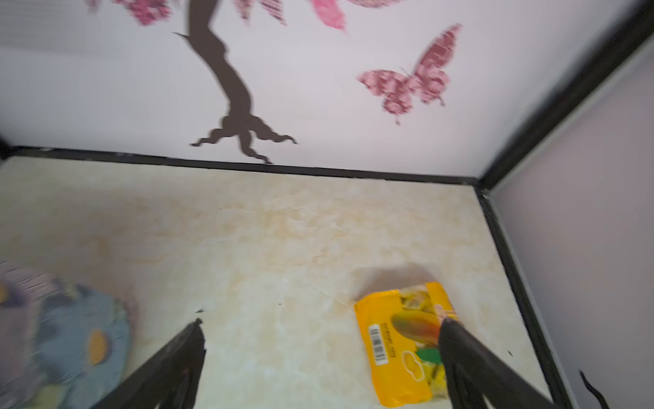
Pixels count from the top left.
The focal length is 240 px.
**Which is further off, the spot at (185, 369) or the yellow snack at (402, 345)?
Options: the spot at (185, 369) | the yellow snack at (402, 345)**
the yellow snack at (402, 345)

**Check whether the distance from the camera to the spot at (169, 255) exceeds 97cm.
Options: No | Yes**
No

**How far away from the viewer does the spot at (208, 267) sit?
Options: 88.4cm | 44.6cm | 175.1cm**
44.6cm

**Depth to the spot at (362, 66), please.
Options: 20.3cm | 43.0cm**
43.0cm

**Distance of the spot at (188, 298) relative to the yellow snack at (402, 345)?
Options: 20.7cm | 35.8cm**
35.8cm

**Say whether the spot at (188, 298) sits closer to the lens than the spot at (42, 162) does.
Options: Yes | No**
Yes

